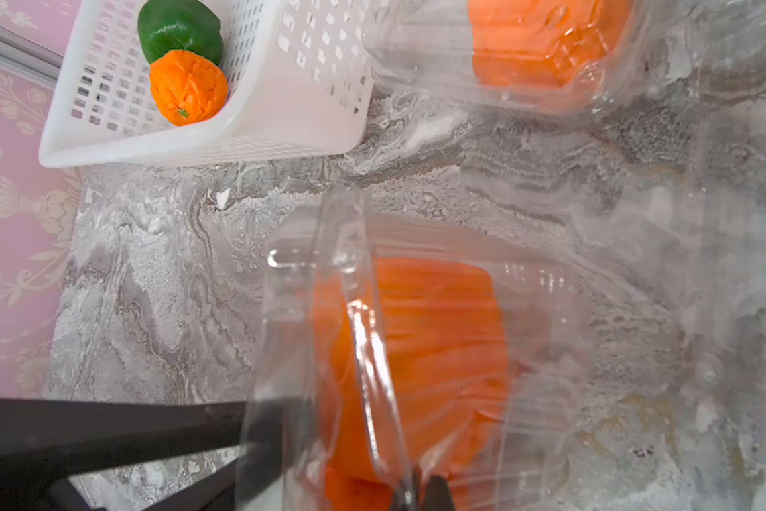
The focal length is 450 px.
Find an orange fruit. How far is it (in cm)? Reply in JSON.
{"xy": [187, 81], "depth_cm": 38.5}
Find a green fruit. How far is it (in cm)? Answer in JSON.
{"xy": [178, 23], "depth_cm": 40.3}
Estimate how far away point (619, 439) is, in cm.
17.8
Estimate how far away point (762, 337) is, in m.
0.16
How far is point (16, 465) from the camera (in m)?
0.10
